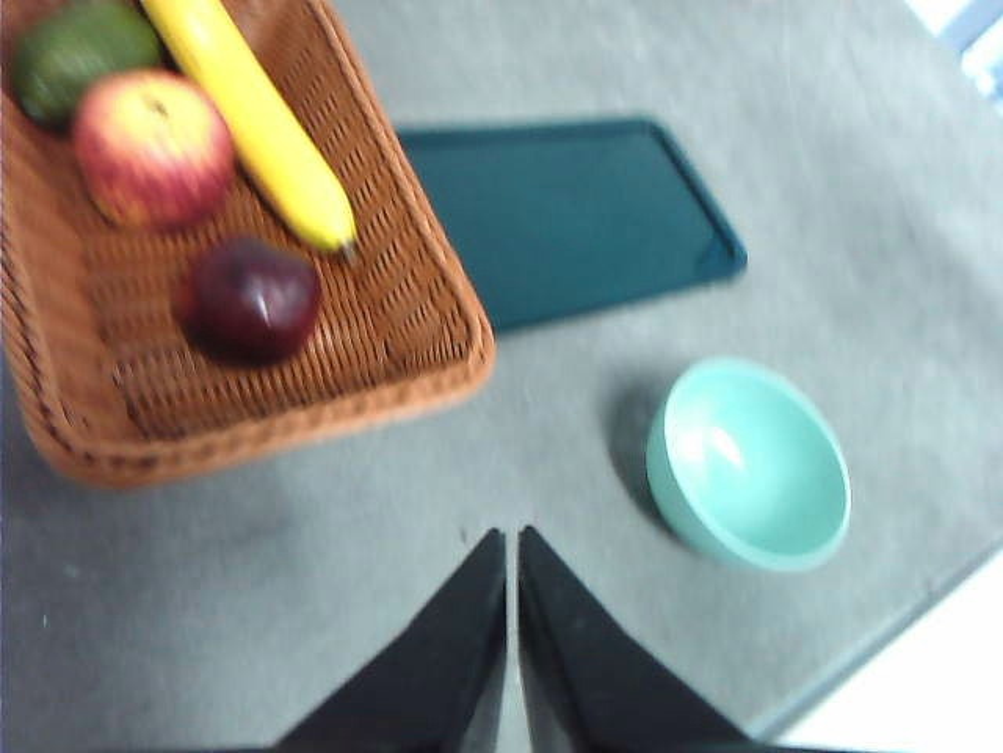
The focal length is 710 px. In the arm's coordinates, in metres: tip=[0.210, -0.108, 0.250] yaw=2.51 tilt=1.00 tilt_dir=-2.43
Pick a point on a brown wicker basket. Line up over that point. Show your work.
Brown wicker basket: pixel (314, 391)
Going straight down, the gripper lands at: (340, 739)
Error right in the picture ≈ -0.037 m
Error up in the picture ≈ 0.155 m
Picture right, in the arm's axes = (cos(yaw), sin(yaw)) = (cos(2.51), sin(2.51)) = (-0.807, 0.590)
Picture up, in the arm's axes = (-sin(yaw), cos(yaw)) = (-0.590, -0.807)
Move = error right × picture right + error up × picture up = -0.037 × (-0.807, 0.590) + 0.155 × (-0.590, -0.807) = (-0.062, -0.147) m
Goal = tip + move = (0.210, -0.108) + (-0.062, -0.147) = (0.148, -0.255) m
Length of the move = √((-0.062)² + (-0.147)²) = 0.160 m
Lined up already (within 0.02 m)? 0.160 ≥ 0.02, so no
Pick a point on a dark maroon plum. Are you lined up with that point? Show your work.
Dark maroon plum: pixel (249, 297)
Going straight down, the gripper lands at: (340, 739)
Error right in the picture ≈ -0.070 m
Error up in the picture ≈ 0.157 m
Picture right, in the arm's axes = (cos(yaw), sin(yaw)) = (cos(2.51), sin(2.51)) = (-0.807, 0.590)
Picture up, in the arm's axes = (-sin(yaw), cos(yaw)) = (-0.590, -0.807)
Move = error right × picture right + error up × picture up = -0.070 × (-0.807, 0.590) + 0.157 × (-0.590, -0.807) = (-0.036, -0.168) m
Goal = tip + move = (0.210, -0.108) + (-0.036, -0.168) = (0.174, -0.276) m
Length of the move = √((-0.036)² + (-0.168)²) = 0.172 m
Lined up (within 0.02 m)? 0.172 ≥ 0.02, so no
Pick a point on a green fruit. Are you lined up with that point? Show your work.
Green fruit: pixel (79, 49)
Going straight down, the gripper lands at: (340, 739)
Error right in the picture ≈ -0.173 m
Error up in the picture ≈ 0.279 m
Picture right, in the arm's axes = (cos(yaw), sin(yaw)) = (cos(2.51), sin(2.51)) = (-0.807, 0.590)
Picture up, in the arm's axes = (-sin(yaw), cos(yaw)) = (-0.590, -0.807)
Move = error right × picture right + error up × picture up = -0.173 × (-0.807, 0.590) + 0.279 × (-0.590, -0.807) = (-0.025, -0.327) m
Goal = tip + move = (0.210, -0.108) + (-0.025, -0.327) = (0.185, -0.435) m
Length of the move = √((-0.025)² + (-0.327)²) = 0.328 m
Lined up (within 0.02 m)? 0.328 ≥ 0.02, so no
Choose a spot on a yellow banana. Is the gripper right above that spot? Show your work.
Yellow banana: pixel (249, 120)
Going straight down, the gripper lands at: (340, 739)
Error right in the picture ≈ -0.093 m
Error up in the picture ≈ 0.279 m
Picture right, in the arm's axes = (cos(yaw), sin(yaw)) = (cos(2.51), sin(2.51)) = (-0.807, 0.590)
Picture up, in the arm's axes = (-sin(yaw), cos(yaw)) = (-0.590, -0.807)
Move = error right × picture right + error up × picture up = -0.093 × (-0.807, 0.590) + 0.279 × (-0.590, -0.807) = (-0.090, -0.280) m
Goal = tip + move = (0.210, -0.108) + (-0.090, -0.280) = (0.120, -0.388) m
Length of the move = √((-0.090)² + (-0.280)²) = 0.294 m
Lined up (within 0.02 m)? 0.294 ≥ 0.02, so no
